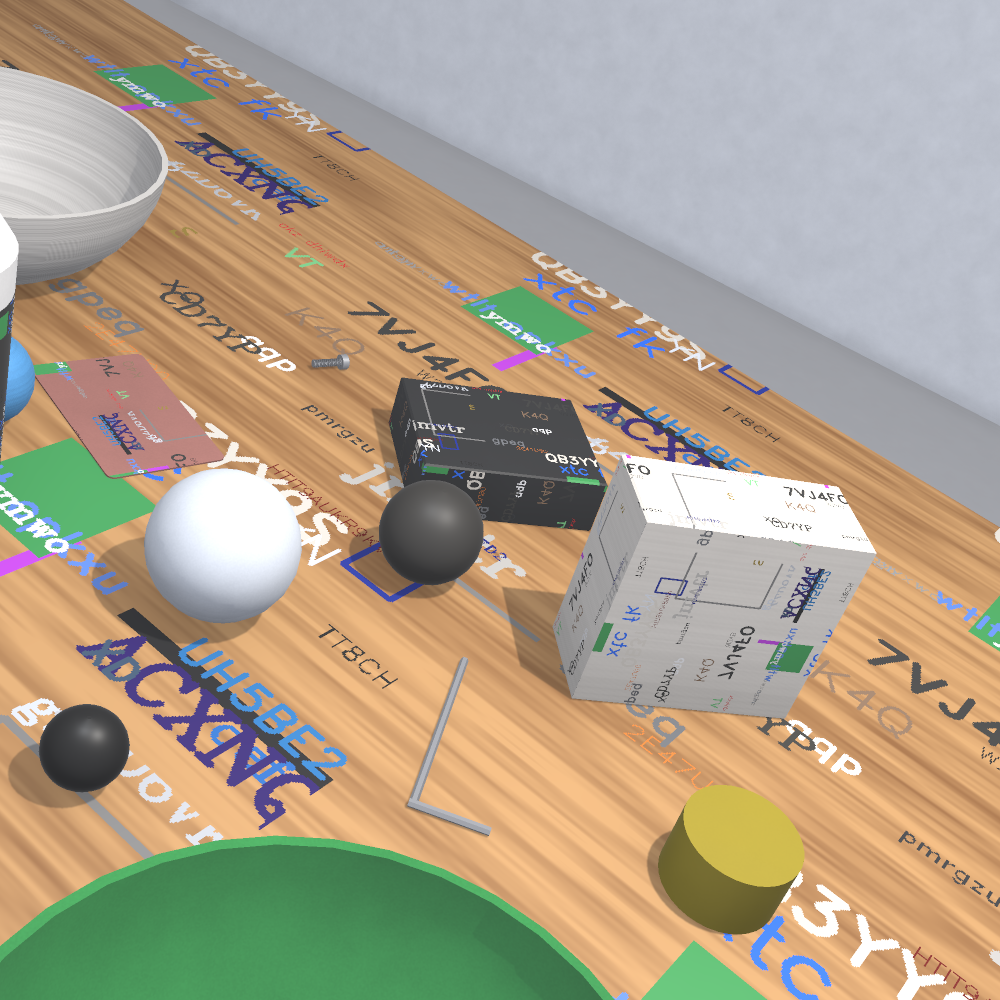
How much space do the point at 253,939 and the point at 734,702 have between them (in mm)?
240

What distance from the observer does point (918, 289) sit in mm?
3045

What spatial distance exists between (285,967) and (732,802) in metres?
0.17

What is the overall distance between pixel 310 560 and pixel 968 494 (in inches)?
95.70

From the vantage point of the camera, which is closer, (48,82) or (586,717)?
(586,717)

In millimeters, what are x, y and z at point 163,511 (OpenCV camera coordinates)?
(-119, 4, 484)

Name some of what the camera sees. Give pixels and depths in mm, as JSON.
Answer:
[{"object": "cylinder", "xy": [730, 859], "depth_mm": 450}, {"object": "hex key", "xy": [430, 758], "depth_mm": 481}]

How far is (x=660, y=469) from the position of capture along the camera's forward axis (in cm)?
51.2

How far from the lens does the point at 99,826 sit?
0.42 m

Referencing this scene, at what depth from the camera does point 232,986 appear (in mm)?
369

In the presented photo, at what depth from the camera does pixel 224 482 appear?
1.594 ft

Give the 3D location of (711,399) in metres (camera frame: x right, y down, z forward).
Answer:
(0.119, -0.056, 0.766)

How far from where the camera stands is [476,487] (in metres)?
0.60

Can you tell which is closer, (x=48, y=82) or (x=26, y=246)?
(x=26, y=246)

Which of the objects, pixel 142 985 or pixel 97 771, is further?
pixel 97 771

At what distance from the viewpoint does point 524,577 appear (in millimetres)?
585

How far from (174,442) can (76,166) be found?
0.708ft

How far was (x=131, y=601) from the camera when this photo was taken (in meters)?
0.51
